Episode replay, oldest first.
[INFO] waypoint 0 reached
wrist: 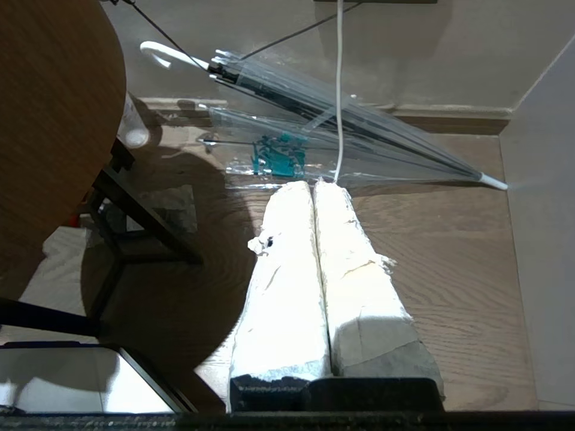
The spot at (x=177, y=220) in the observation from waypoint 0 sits 76.4 centimetres from the camera.
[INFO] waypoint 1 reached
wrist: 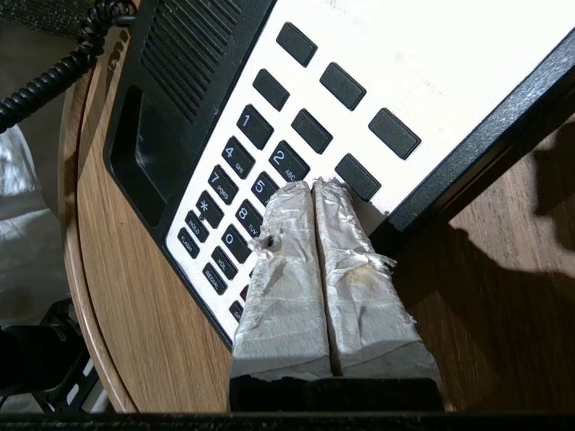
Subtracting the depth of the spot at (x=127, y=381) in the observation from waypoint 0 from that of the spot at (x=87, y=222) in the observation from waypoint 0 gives 32.4 centimetres.
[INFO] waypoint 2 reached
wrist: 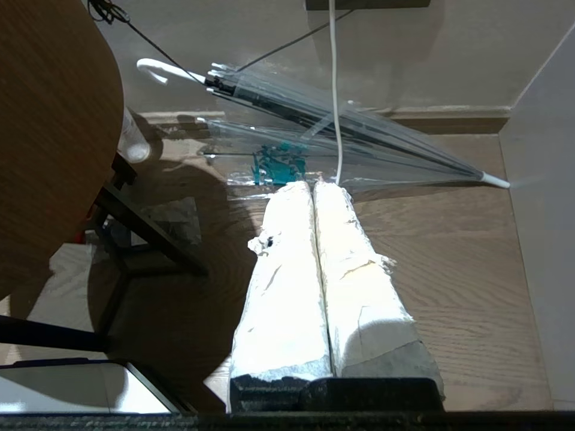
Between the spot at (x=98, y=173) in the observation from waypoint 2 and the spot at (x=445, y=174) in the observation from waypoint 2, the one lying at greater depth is the spot at (x=445, y=174) in the observation from waypoint 2.
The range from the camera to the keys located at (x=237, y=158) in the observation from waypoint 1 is 14.9 centimetres.
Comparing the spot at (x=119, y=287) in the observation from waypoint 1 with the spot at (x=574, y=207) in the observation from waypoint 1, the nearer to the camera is the spot at (x=574, y=207) in the observation from waypoint 1.
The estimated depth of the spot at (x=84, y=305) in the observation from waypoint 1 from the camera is 32.2 centimetres.
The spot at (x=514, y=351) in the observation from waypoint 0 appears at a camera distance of 69.4 centimetres.
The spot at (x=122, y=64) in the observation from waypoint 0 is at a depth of 36.3 centimetres.
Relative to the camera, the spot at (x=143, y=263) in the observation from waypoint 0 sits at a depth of 74.2 centimetres.
